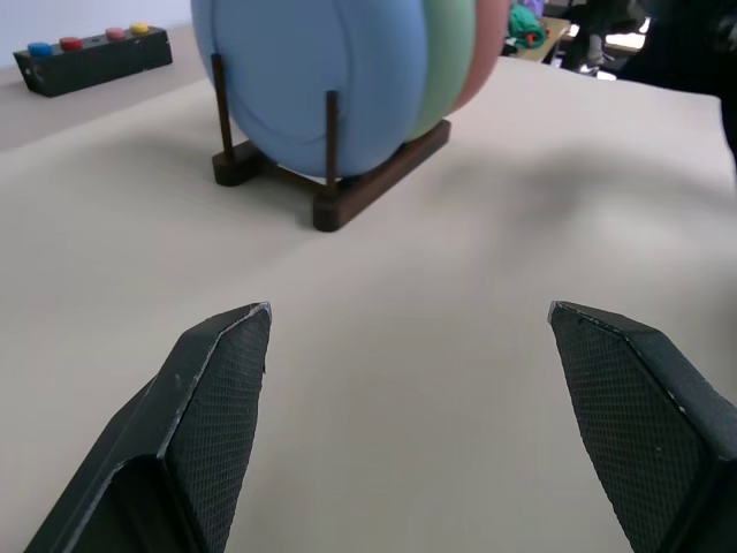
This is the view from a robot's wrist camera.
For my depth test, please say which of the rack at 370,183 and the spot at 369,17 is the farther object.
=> rack at 370,183
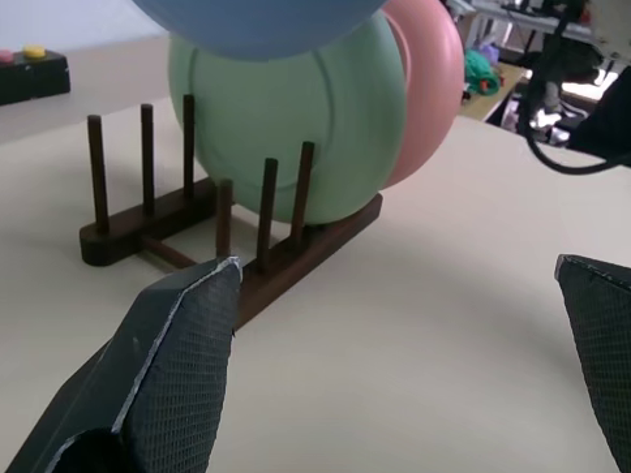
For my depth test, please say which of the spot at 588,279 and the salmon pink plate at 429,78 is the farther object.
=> salmon pink plate at 429,78
